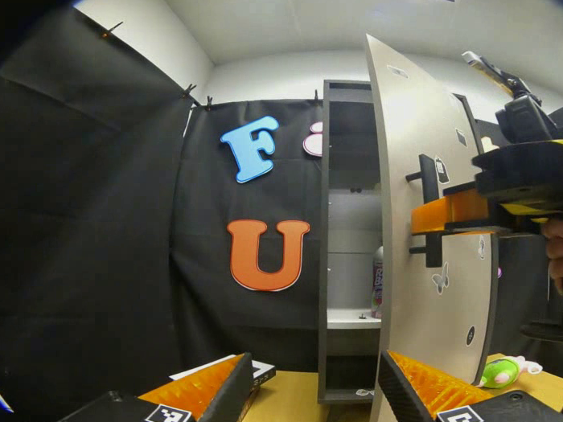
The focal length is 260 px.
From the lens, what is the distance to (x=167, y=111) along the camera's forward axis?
0.977m

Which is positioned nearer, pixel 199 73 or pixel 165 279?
pixel 165 279

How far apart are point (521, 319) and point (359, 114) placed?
1.135m

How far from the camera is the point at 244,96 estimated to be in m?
1.355

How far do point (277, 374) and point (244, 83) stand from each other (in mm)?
1735

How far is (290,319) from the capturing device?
2.622 ft

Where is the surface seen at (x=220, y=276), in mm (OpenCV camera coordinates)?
(-226, 259, 886)

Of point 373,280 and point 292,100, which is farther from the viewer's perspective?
point 292,100

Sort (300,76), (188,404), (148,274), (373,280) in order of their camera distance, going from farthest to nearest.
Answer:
(300,76)
(148,274)
(373,280)
(188,404)

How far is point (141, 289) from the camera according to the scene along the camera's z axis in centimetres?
76.9

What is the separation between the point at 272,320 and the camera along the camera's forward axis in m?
0.808

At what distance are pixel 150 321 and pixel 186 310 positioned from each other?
15.8cm

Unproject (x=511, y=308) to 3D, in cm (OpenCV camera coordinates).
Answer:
(94.7, 43.1, 67.1)

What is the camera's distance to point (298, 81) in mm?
1440

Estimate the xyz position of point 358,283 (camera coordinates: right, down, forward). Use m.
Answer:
(0.214, 0.230, 0.672)

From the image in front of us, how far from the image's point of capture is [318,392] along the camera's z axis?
384 mm

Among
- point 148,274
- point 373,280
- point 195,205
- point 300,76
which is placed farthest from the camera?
point 300,76

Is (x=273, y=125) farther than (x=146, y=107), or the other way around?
(x=273, y=125)

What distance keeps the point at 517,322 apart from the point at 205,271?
4.337 feet

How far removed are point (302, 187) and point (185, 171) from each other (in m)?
0.502

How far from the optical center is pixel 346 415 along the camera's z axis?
1.409 feet

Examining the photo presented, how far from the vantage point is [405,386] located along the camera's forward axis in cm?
7.9

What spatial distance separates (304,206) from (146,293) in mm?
684
